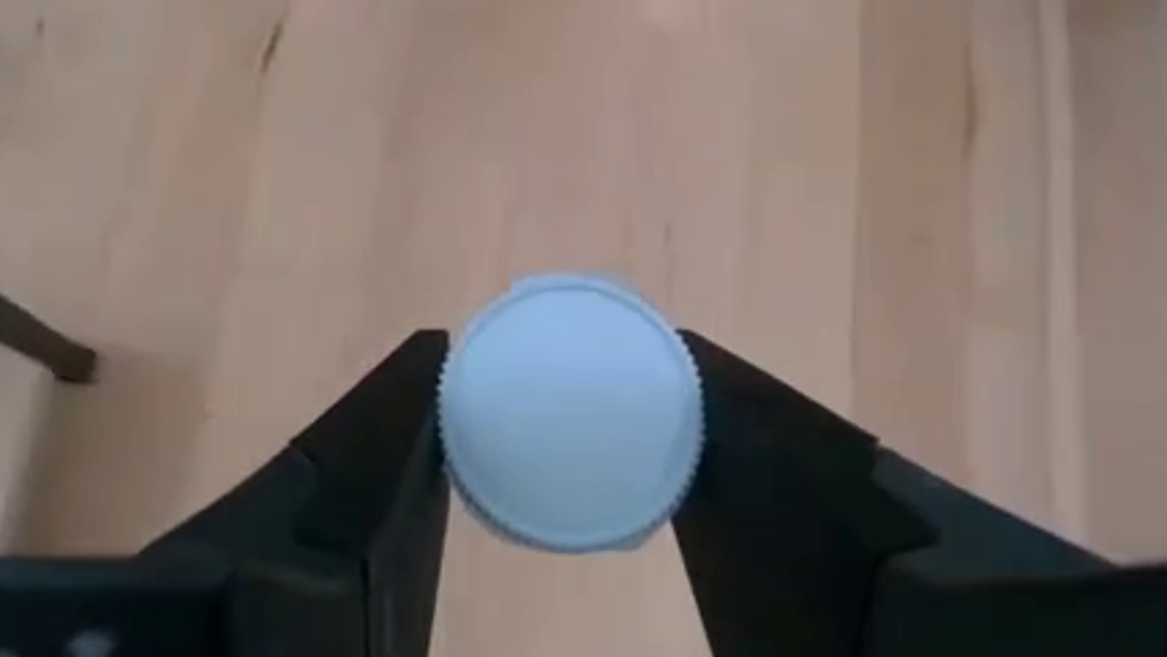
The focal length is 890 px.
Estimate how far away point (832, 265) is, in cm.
34.9
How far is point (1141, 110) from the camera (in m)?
0.381
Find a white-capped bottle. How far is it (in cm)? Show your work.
Pixel: (568, 410)
Edge pixels: (571, 276), (571, 552)
Size in the image = 552 − 276 = 276 px
Real size ≈ 2.7 cm
Depth = focal length × real size ÷ size in the image = 890 × 2.7 ÷ 276 = 8.7 cm
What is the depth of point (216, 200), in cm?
33.1
